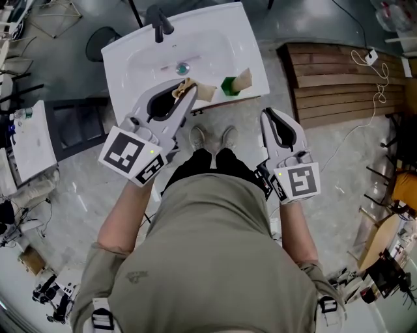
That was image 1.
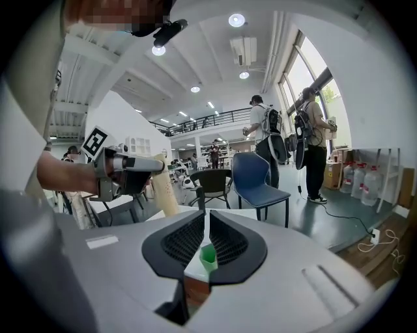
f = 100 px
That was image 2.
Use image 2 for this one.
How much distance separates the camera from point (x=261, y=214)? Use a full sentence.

Looking through the camera, point (x=261, y=214) is about 1.10 m away.

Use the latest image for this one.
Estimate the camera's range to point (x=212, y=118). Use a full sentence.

Relative to the camera, point (x=212, y=118) sits at a depth of 6.07 m.

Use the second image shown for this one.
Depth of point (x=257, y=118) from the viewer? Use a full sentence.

The depth at point (x=257, y=118) is 1.33 m.

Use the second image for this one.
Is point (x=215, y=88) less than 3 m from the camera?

Nope

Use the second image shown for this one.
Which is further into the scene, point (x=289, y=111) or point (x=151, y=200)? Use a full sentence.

Checking point (x=289, y=111) against point (x=151, y=200), the farther from the camera turns out to be point (x=289, y=111).

